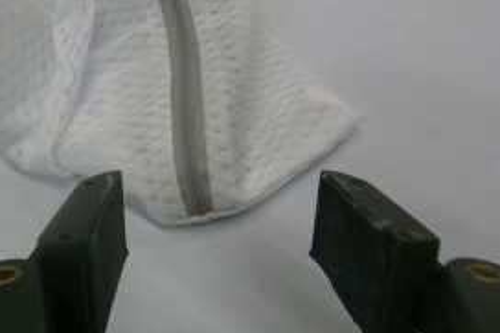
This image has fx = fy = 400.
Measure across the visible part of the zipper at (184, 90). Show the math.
Physical size ≈ 1.3 cm
Opposite edges: (171, 93), (202, 88)
Size in pixels = √((202 − 171)² + (93 − 88)²) = 31 px
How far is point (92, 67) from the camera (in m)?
0.18
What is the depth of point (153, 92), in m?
0.17
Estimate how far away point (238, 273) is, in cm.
13.9
